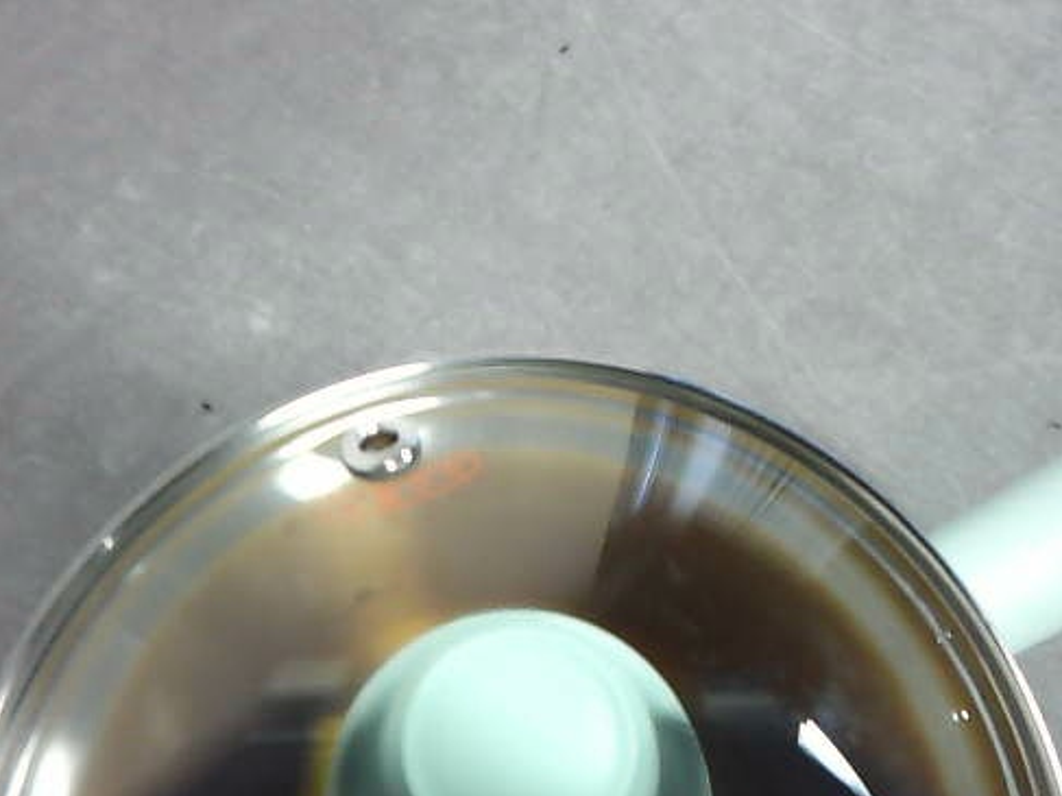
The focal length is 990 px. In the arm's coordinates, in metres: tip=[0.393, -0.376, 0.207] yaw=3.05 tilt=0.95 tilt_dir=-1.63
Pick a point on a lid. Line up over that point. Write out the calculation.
Lid: at (421, 496)
Going straight down, the gripper lands at: (530, 707)
Gap right in the picture ≈ -0.019 m
Gap up in the picture ≈ 0.044 m
Picture right, in the arm's axes = (cos(yaw), sin(yaw)) = (cos(3.05), sin(3.05)) = (-0.996, 0.091)
Picture up, in the arm's axes = (-sin(yaw), cos(yaw)) = (-0.091, -0.996)
Move = gap right · picture right + gap up · picture up = -0.019 · (-0.996, 0.091) + 0.044 · (-0.091, -0.996) = (0.015, -0.046) m
New position = tip + move = (0.393, -0.376) + (0.015, -0.046) = (0.408, -0.422) m
Length of the move = √(0.015² + (-0.046)²) = 0.048 m
Already lined up (within 0.02 m)? 0.048 ≥ 0.02, so no
